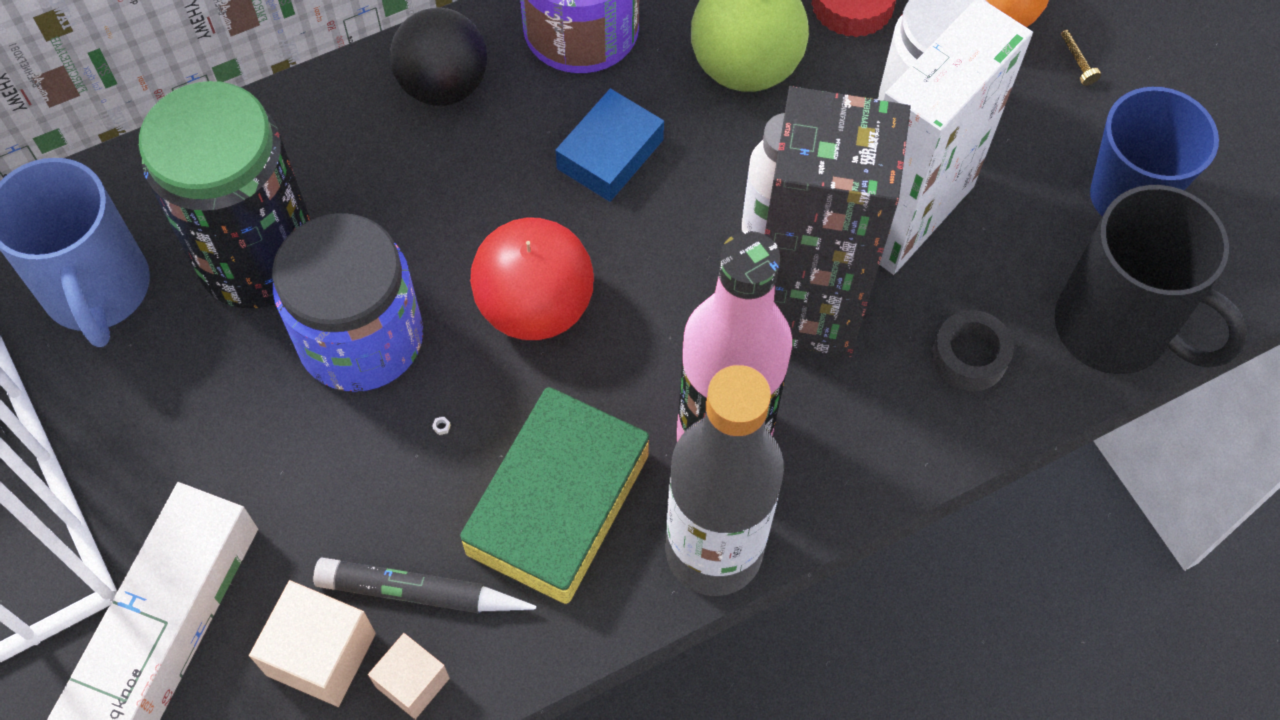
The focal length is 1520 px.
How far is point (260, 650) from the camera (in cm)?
85.7
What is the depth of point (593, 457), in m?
0.925
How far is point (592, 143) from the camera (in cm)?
103.5
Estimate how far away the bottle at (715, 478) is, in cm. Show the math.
Physical size ≈ 5.8 cm
Edge pixels: (671, 471), (779, 489)
Apparent size = √((779 - 671)² + (489 - 471)²) = 109 px
Distance from the camera = focal length · physical size / apparent size = 1520 · 5.8 / 109 = 80.9 cm
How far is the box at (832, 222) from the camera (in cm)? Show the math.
Physical size ≈ 6.7 cm
Edge pixels: (768, 212), (888, 232)
Apparent size = √((888 - 768)² + (232 - 212)²) = 122 px
Distance from the camera = focal length · physical size / apparent size = 1520 · 6.7 / 122 = 83.5 cm
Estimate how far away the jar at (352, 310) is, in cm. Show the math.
Physical size ≈ 11.5 cm
Edge pixels: (313, 219), (384, 384)
Apparent size = √((384 - 313)² + (384 - 219)²) = 180 px
Distance from the camera = focal length · physical size / apparent size = 1520 · 11.5 / 180 = 97.1 cm
